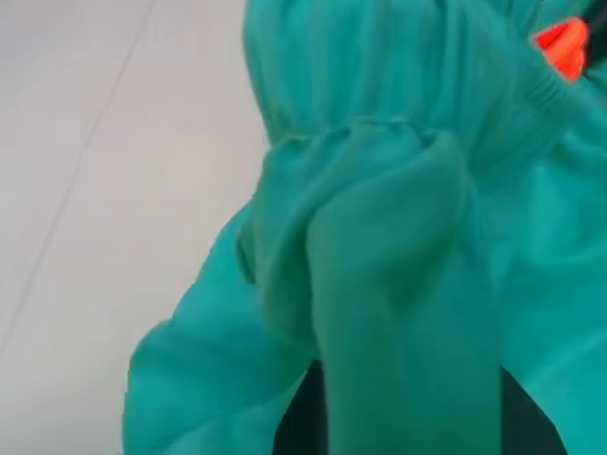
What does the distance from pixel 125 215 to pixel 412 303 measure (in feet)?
0.91

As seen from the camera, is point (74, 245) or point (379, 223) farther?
point (74, 245)

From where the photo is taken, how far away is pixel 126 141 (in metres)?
0.36

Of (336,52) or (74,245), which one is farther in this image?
(74,245)

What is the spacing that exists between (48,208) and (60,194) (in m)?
0.01

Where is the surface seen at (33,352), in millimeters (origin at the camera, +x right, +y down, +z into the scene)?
(-129, 60, 263)

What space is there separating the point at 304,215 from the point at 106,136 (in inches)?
13.39

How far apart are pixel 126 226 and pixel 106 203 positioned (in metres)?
0.03

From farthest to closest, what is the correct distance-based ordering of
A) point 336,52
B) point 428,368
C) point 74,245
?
point 74,245
point 336,52
point 428,368

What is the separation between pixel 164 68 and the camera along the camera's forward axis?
416 millimetres

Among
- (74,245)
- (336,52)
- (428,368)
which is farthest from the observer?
(74,245)

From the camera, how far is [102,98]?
16.16 inches

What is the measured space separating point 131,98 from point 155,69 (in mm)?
34

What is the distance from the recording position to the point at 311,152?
0.07 m

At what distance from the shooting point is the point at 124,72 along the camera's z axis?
16.90 inches

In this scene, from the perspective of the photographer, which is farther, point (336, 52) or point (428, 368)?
point (336, 52)

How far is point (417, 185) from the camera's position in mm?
64

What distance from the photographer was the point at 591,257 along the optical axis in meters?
0.17

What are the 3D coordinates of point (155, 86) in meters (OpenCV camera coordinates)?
(-0.106, -0.102, 0.403)

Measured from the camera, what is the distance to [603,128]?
20.6 centimetres

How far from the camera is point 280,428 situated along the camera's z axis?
0.06 meters

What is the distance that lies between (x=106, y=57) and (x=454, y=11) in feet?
1.38

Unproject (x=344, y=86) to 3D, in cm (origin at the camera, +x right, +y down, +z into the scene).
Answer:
(0.6, -2.0, 7.8)
